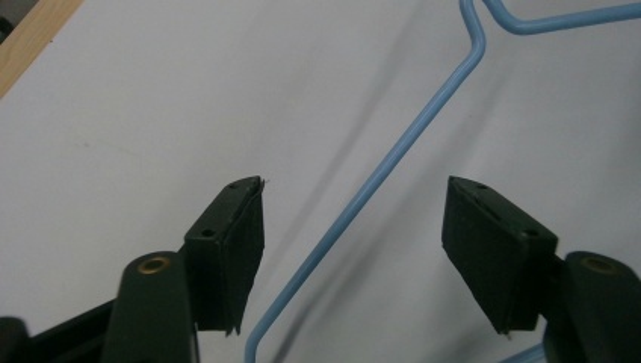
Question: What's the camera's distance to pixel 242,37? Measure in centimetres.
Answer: 20.4

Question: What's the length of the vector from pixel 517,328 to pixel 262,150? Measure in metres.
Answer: 0.135

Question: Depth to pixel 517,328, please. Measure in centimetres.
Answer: 7.5

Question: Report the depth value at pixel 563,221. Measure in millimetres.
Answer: 132

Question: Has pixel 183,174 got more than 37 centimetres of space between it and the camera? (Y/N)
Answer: N

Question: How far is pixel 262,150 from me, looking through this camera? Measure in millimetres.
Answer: 174

